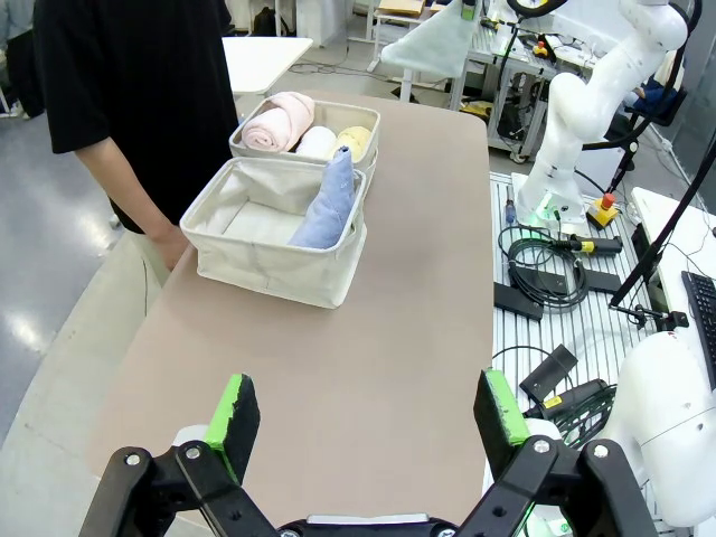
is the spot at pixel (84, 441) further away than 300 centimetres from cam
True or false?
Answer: false
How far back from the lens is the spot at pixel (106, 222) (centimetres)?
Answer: 202.3 centimetres
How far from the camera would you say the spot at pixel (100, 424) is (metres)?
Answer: 0.516 metres
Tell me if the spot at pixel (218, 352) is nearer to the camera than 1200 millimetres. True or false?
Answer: true
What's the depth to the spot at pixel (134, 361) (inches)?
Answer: 23.3 inches
